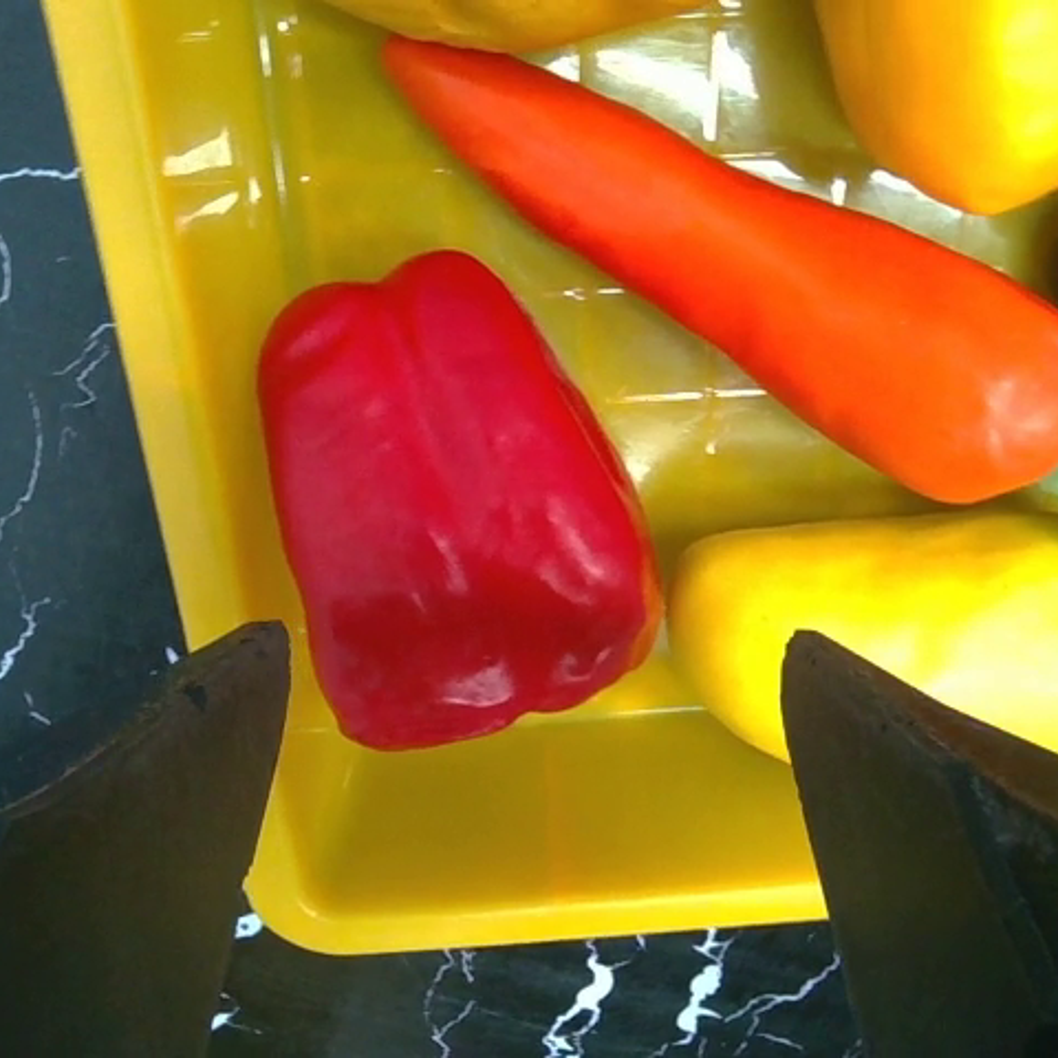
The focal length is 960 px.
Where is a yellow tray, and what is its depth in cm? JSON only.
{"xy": [598, 825], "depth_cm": 21.2}
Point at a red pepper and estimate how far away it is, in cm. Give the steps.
Pixel: (468, 552)
Opposite edges: (383, 280), (516, 717)
Size in the image = √((516 - 383)² + (717 - 280)²) = 457 px
Actual size ≈ 7.8 cm
Distance from the camera = focal length · actual size / size in the image = 960 · 7.8 / 457 = 16.4 cm
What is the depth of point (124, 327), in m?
0.144
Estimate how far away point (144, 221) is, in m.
0.138
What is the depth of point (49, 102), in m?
0.187
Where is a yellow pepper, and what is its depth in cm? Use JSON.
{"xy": [1019, 100], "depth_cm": 13.9}
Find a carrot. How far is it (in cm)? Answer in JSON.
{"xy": [882, 331], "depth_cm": 16.4}
